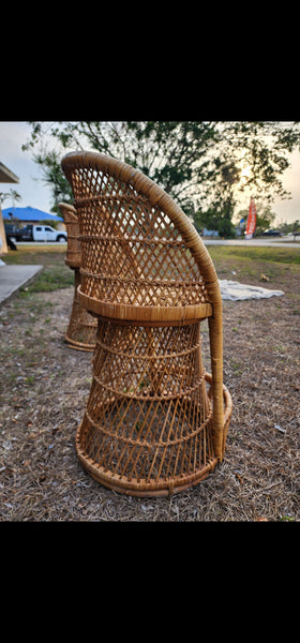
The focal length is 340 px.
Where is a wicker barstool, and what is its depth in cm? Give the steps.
Location: (146, 332)
Edge pixels: (120, 162), (168, 493)
Size in the image = sqrt((168 - 120)^2 + (493 - 162)^2) = 334 px
True size: about 110.5 cm
Distance from the camera = focal length * true size / size in the image = 340 * 110.5 / 334 = 112.5 cm
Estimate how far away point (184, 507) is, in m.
1.133
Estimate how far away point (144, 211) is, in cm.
98.7
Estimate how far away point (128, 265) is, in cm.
105.2
